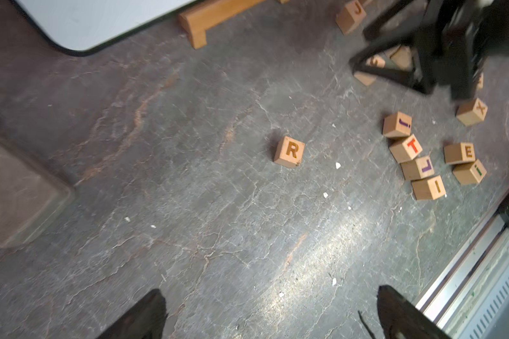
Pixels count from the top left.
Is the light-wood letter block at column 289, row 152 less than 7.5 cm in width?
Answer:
Yes.
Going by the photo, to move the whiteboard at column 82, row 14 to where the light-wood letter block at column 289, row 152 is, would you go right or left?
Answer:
Right.
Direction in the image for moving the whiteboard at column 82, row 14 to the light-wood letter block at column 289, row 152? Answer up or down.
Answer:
Down.
